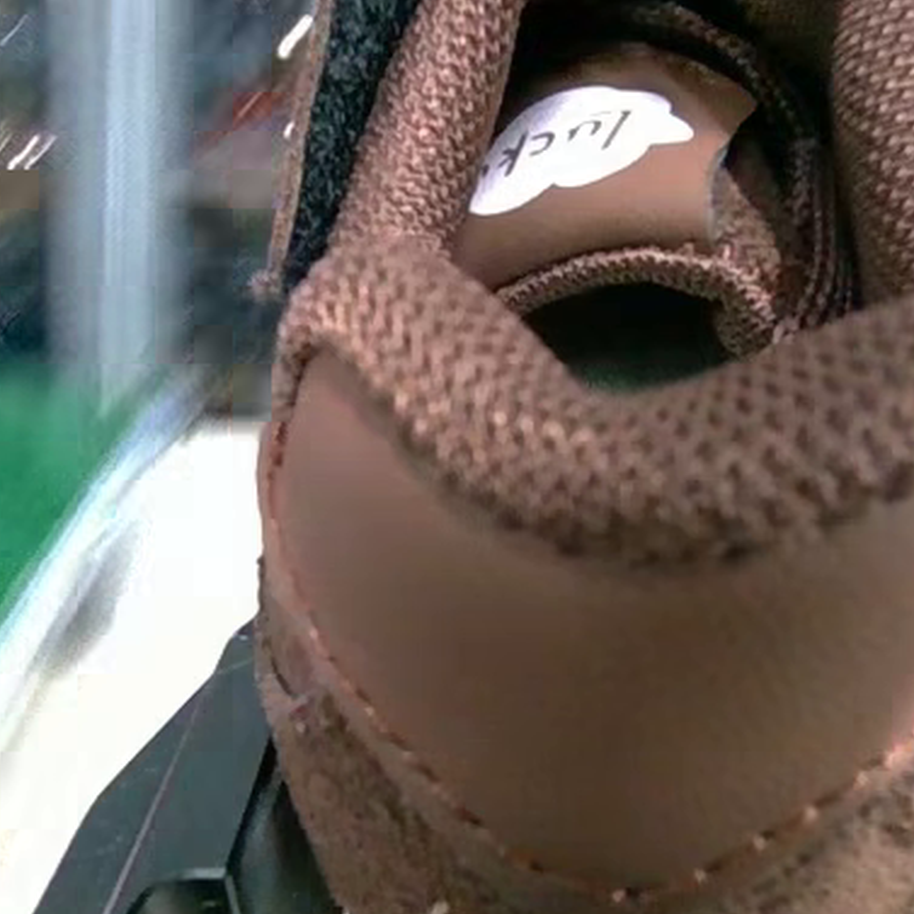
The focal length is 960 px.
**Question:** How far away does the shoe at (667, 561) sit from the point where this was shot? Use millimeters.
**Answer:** From the viewpoint of this photo, the shoe at (667, 561) is 53 millimeters away.

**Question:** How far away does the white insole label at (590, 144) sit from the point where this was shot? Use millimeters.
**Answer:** From the viewpoint of this photo, the white insole label at (590, 144) is 82 millimeters away.

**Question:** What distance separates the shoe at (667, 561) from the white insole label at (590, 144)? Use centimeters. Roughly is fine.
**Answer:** Taking depth into account, the shoe at (667, 561) and the white insole label at (590, 144) are 5 centimeters apart.

